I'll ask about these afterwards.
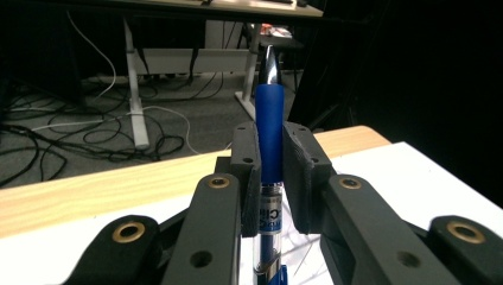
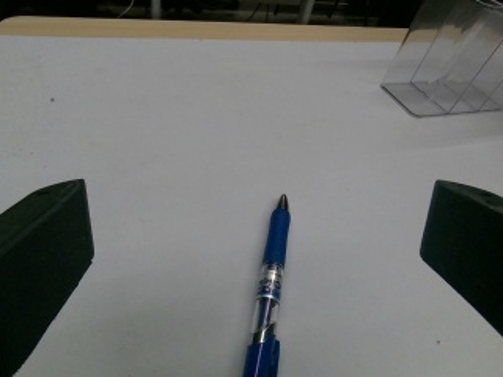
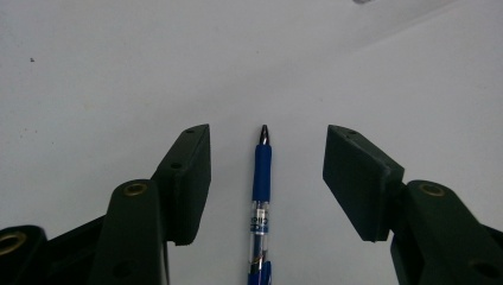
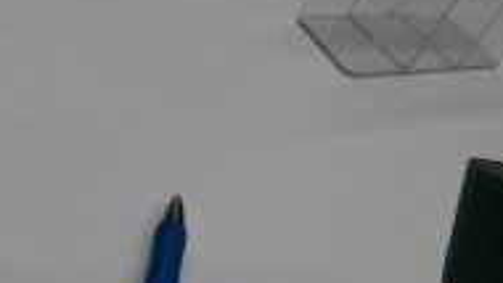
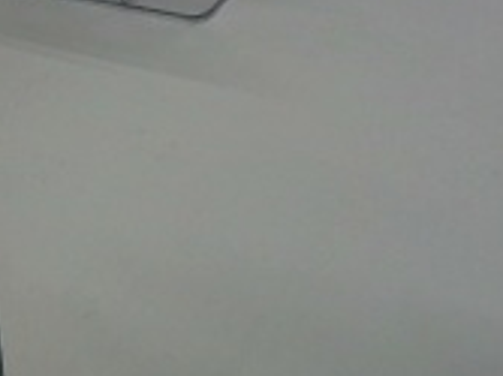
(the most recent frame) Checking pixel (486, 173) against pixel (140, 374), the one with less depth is pixel (140, 374).
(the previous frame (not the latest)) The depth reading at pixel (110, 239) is 20.1 cm.
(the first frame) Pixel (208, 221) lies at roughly 5.8 cm from the camera.
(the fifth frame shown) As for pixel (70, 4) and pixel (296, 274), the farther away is pixel (70, 4).
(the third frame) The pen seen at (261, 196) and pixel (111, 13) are 19.6 cm apart.
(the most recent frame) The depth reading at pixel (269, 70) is 25.7 cm.
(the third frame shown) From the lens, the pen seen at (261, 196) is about 16.8 cm away.
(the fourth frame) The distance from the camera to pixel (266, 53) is 33.0 cm.
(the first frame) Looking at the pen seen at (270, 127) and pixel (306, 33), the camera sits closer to the pen seen at (270, 127).
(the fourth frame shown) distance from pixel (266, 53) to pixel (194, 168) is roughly 10.9 cm
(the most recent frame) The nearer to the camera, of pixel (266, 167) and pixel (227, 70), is pixel (266, 167).
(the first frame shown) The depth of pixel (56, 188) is 35.4 cm.
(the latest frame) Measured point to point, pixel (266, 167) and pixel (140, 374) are 8.2 cm apart.
